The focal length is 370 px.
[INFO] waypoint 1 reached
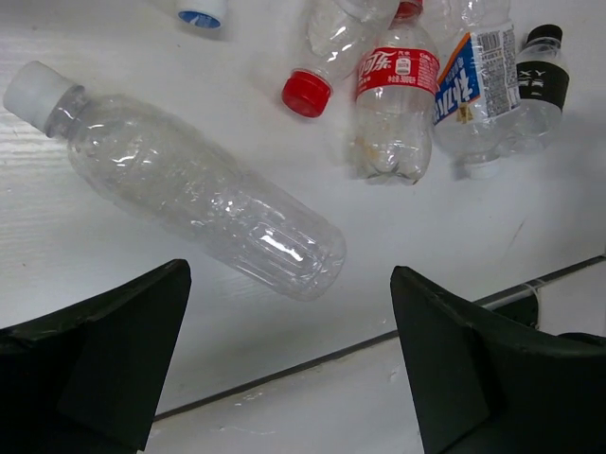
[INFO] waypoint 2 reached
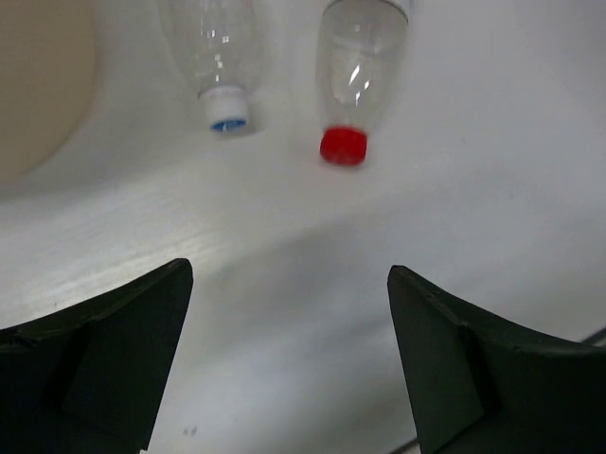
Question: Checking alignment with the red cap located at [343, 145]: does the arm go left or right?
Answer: Should be right.

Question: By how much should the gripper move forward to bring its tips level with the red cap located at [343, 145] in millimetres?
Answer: Approximately 116 millimetres.

